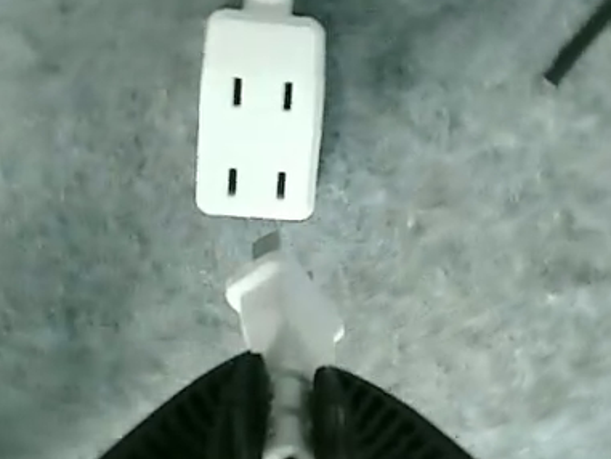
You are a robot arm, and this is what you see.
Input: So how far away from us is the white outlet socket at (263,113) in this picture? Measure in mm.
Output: roughly 172 mm
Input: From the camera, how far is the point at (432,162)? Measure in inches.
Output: roughly 7.9 in
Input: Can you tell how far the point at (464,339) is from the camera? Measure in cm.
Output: roughly 21.8 cm
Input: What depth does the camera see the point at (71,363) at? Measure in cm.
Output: roughly 21.0 cm
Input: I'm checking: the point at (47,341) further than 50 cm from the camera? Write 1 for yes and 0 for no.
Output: 0
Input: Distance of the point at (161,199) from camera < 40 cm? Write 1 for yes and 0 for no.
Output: 1
